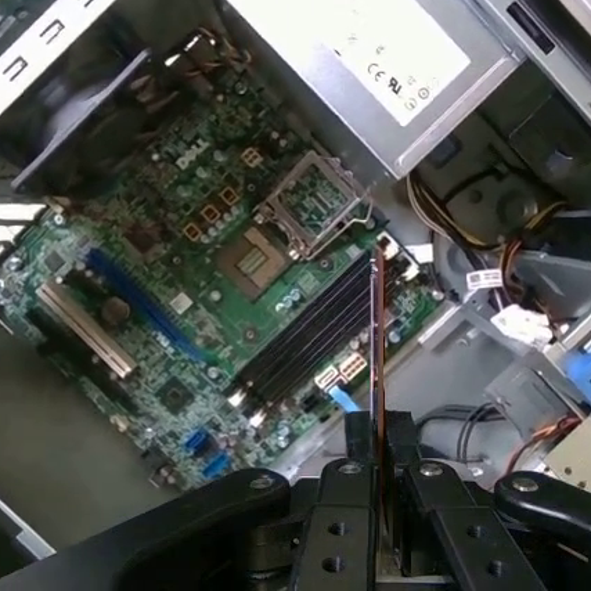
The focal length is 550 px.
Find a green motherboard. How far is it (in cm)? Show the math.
Location: (182, 283)
Opposite edges: (95, 403), (341, 171)
Size in the image = √((341 − 95)² + (403 − 171)²) = 338 px
Real size ≈ 24.6 cm
Distance from the camera = focal length × real size ÷ size in the image = 550 × 24.6 ÷ 338 = 40.0 cm
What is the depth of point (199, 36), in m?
0.355
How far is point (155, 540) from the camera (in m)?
0.087
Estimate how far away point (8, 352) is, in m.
0.376
